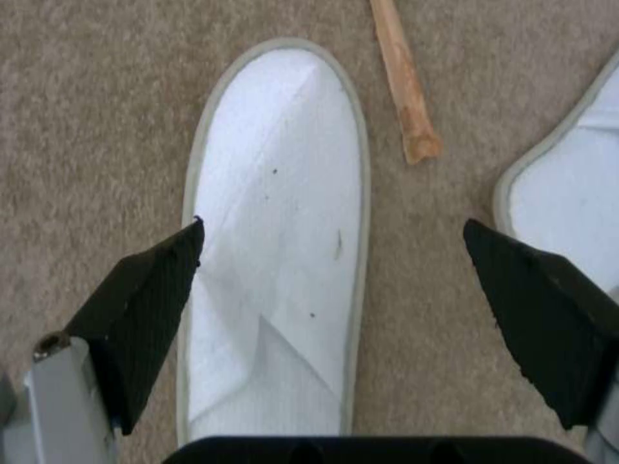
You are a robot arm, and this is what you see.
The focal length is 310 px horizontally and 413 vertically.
Depth of point (143, 24) from the viewer, in centimeters? Leave out the unit.
20.2

distance from camera to point (293, 332), in centimeters? Leave out the unit.
15.2

Could you estimate how far point (511, 390) is from the camera, in centimeters? Leave out the unit.
18.0

Work out how far point (541, 430) is from the camera's viewpoint. [centimeters] Leave out the unit.
17.8

